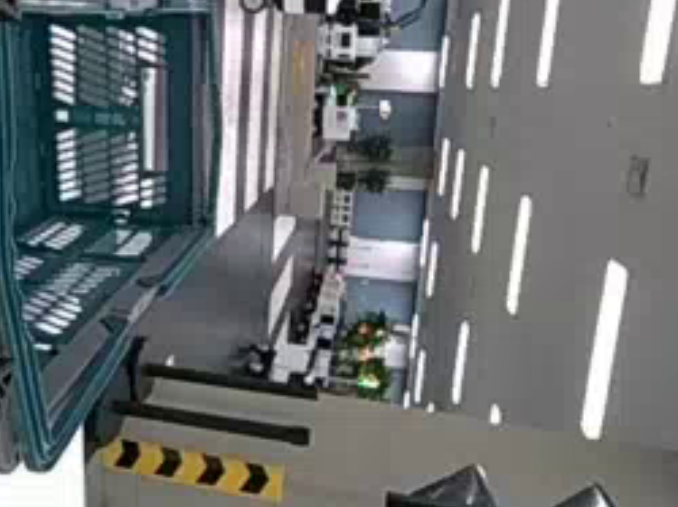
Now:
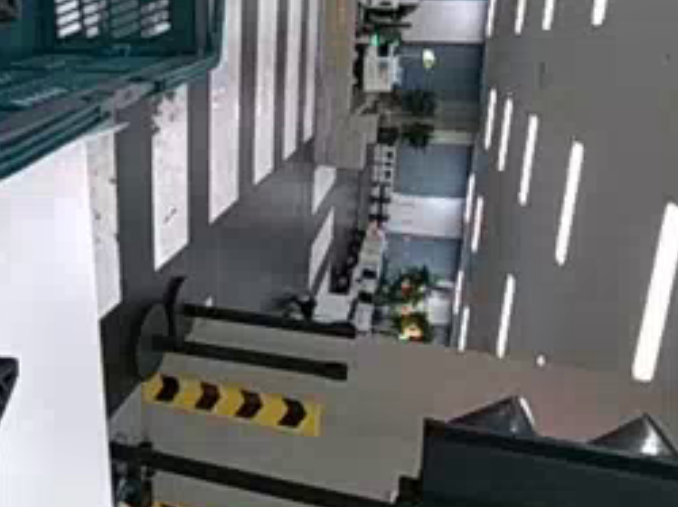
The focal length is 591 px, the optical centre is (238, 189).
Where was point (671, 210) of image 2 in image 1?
[612, 268]
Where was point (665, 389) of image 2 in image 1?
[613, 447]
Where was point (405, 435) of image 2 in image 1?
[366, 501]
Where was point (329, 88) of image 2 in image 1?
[289, 141]
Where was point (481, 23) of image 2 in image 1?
[435, 73]
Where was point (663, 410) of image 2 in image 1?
[610, 469]
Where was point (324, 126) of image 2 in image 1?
[284, 177]
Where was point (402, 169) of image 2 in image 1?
[359, 213]
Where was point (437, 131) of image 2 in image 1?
[394, 176]
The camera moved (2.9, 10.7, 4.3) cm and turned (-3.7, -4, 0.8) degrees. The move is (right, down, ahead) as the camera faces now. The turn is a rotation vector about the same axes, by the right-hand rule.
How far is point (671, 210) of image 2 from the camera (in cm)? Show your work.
In image 1: (612, 268)
Lens distortion: small
Corrected for the turn = (612, 268) rotated by (3.7, 4, -0.8) degrees = (671, 227)
Disparity in y = 227 - 210 = 17 px
Pixels from centre = 227 - 189 = 38 px
Depth = (focal length * move down - pixels from centre * move ahead) / disparity = (591 * 10.7 - 38 * 4.3) / 17 = (6323.7 - 163.4) / 17 = 6160.3 / 17 = 362.4 cm
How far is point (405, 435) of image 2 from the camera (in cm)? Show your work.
In image 1: (366, 501)
Lens distortion: small
Corrected for the turn = (366, 501) rotated by (3.7, 4, -0.8) degrees = (409, 457)
Disparity in y = 457 - 435 = 22 px
Pixels from centre = 457 - 189 = 268 px
Depth = (focal length * move down - pixels from centre * move ahead) / disparity = (591 * 10.7 - 268 * 4.3) / 22 = (6323.7 - 1152.4) / 22 = 5171.3 / 22 = 235.1 cm
